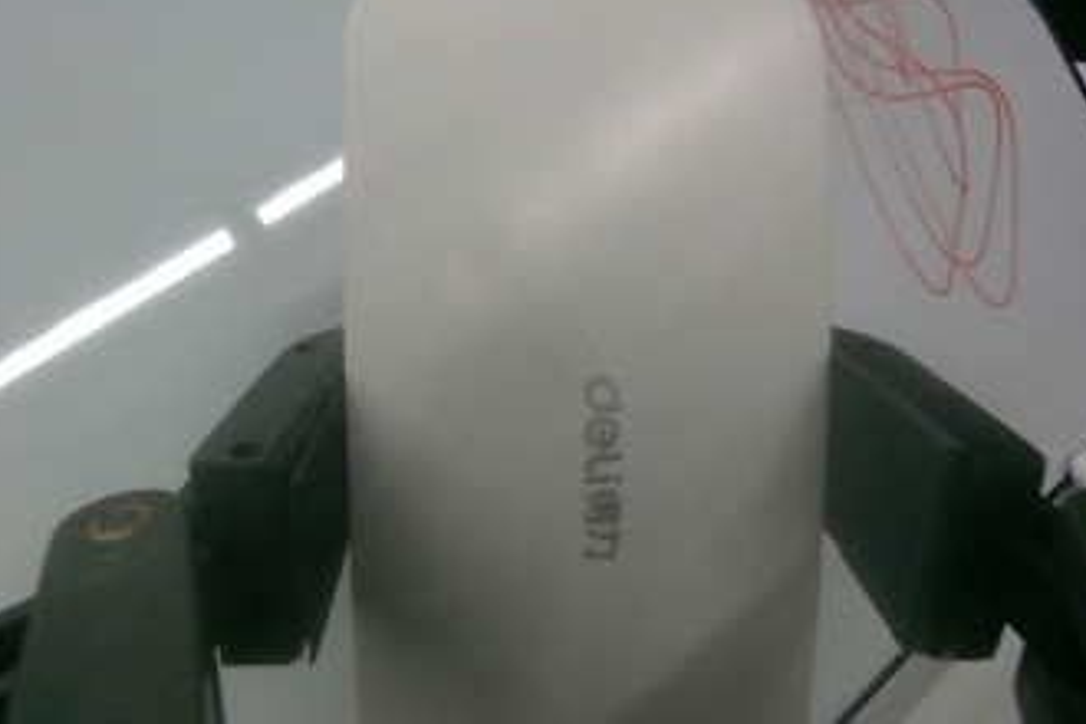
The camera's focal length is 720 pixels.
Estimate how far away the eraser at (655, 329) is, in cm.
9.0
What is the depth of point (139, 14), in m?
0.163
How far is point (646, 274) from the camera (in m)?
0.086
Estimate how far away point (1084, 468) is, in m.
0.231
